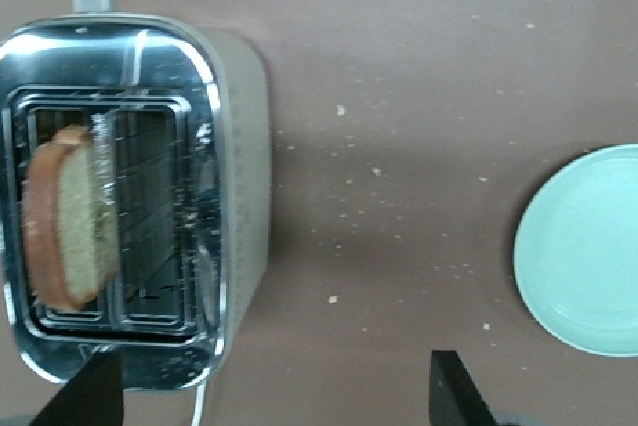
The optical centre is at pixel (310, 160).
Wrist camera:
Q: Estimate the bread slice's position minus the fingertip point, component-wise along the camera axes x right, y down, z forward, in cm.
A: [-12.8, -0.6, 14.4]
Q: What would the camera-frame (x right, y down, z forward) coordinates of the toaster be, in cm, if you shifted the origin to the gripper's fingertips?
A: [-7.3, -10.2, 15.3]
